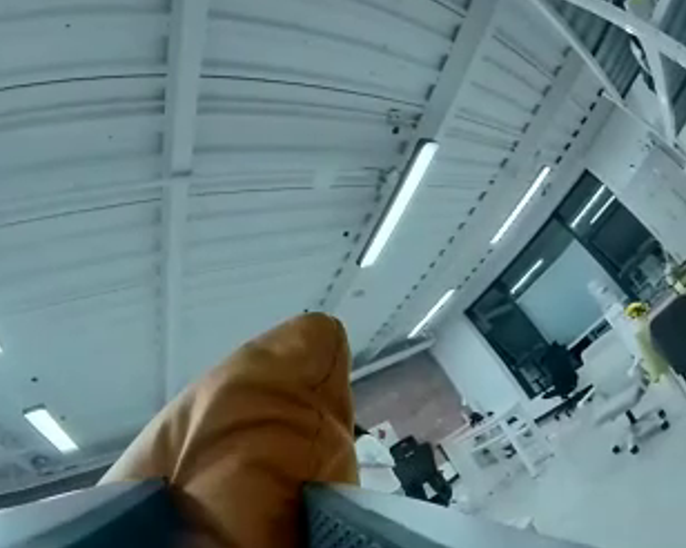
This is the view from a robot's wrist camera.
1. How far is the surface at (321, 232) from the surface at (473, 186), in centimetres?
Approximately 218.0 cm.
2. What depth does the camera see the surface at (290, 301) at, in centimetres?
362.7 cm, roughly.
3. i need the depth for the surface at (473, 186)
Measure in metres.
Roughly 4.172 m from the viewpoint.
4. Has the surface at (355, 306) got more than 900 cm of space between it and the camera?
No.
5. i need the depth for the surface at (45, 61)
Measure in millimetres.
I'd estimate 972 mm.
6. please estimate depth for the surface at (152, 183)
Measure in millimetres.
The depth is 1535 mm.
